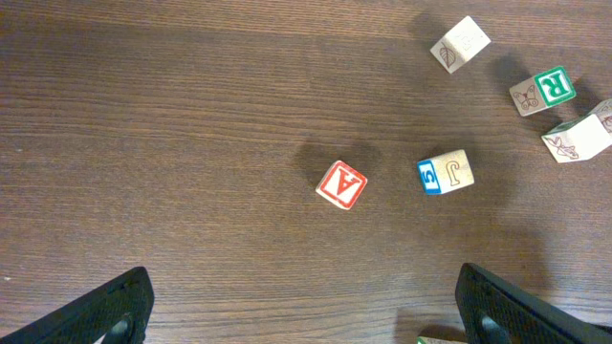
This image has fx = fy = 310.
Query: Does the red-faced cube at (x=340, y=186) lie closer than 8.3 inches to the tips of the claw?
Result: yes
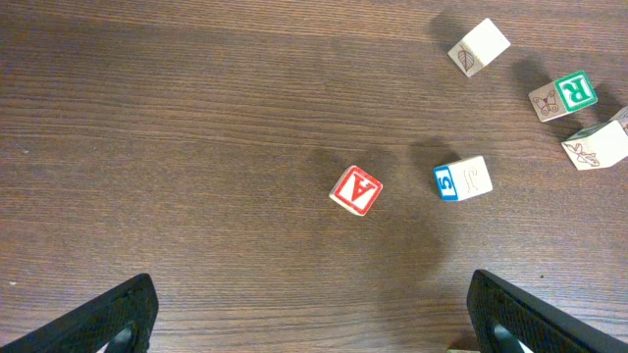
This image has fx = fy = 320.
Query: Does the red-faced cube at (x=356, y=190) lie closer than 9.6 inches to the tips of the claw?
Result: yes
